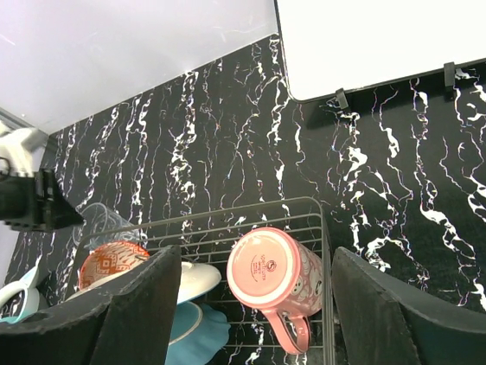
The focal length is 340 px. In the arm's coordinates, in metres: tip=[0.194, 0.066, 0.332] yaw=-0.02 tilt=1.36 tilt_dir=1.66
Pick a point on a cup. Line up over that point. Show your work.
Cup: at (273, 272)
Where the gripper would land: (379, 333)
Gap right in the picture ≈ -0.073 m
Gap up in the picture ≈ 0.049 m
Picture right, in the arm's axes = (cos(yaw), sin(yaw)) = (cos(-0.02), sin(-0.02)) = (1.000, -0.020)
Picture up, in the arm's axes = (-sin(yaw), cos(yaw)) = (0.020, 1.000)
Move = gap right · picture right + gap up · picture up = -0.073 · (1.000, -0.020) + 0.049 · (0.020, 1.000) = (-0.072, 0.050) m
Target = tip + move = (0.194, 0.066) + (-0.072, 0.050) = (0.122, 0.116) m
Length of the move = √((-0.072)² + 0.050²) = 0.088 m
Lined up already (within 0.02 m)? 0.088 ≥ 0.02, so no
